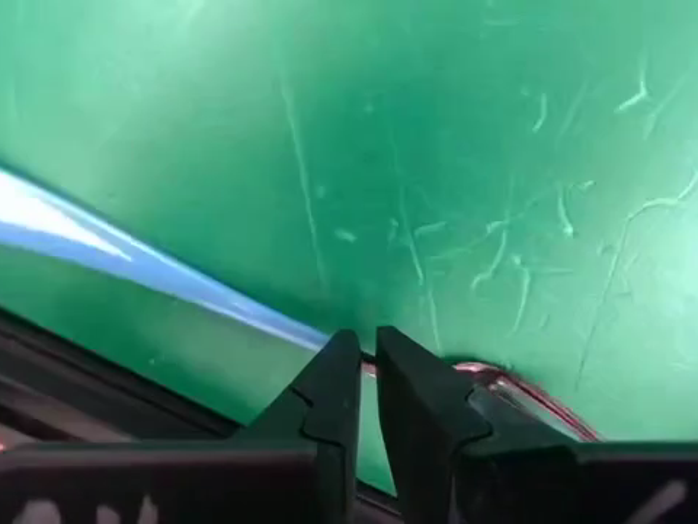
- Work out how far pixel (114, 125) is from the camera's viewpoint. (in cm) Reply in plain English.
- I'd say 10 cm.
- Roughly how far is pixel (420, 51) from pixel (112, 405) in the actual scene (cm)? Reply in plain English.
- Roughly 11 cm.
- What depth would a depth sensor at the camera report for pixel (112, 405) (cm)? Reply in plain English.
- It's 11 cm away.
- Pixel (621, 139) from pixel (191, 291), distance (cm)? Reply in plain English.
- Looks like 10 cm.
- Determine whether pixel (658, 64) is positioned at a distance of less than 5 cm from the camera. Answer yes or no.
- no
- What's the camera's distance to pixel (352, 191) (cm)? Reply in plain English.
- The depth is 10 cm.
- From the camera, how far is pixel (191, 291) (cm)? Reply in plain English.
- Roughly 11 cm.
